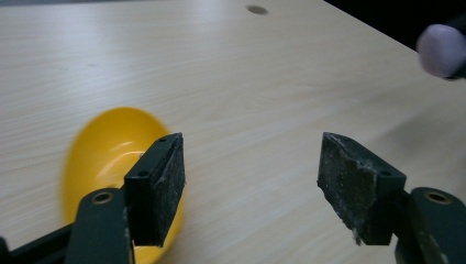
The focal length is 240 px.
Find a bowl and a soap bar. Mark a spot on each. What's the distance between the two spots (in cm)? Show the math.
Bowl: at (107, 153), depth ≈ 19.3 cm
Soap bar: at (443, 50), depth ≈ 22.6 cm
Difference across the image ≈ 31.8 cm
Depth difference = 22.6 - 19.3 = 3.3 cm
Distance = √(difference across the image² + depth difference²) = √(31.8² + 3.3²) = 32.0 cm
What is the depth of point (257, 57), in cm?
39.9
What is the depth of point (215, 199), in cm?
21.6
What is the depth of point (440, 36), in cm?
22.5
